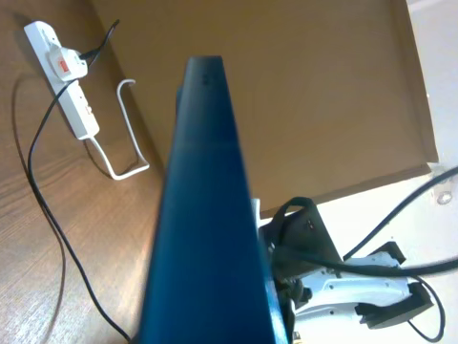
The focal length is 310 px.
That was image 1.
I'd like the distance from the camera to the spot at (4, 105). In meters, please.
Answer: 0.388 metres
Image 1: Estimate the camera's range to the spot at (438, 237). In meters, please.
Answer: 3.069 metres
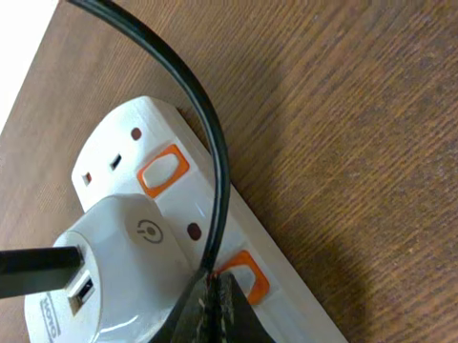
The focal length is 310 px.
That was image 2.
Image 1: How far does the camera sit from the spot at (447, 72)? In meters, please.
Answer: 2.643 metres
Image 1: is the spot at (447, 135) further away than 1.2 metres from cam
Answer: Yes
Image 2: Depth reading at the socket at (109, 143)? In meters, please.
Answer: 0.150 metres
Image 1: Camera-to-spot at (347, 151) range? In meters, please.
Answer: 0.980 metres
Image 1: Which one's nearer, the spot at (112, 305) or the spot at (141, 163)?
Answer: The spot at (112, 305)
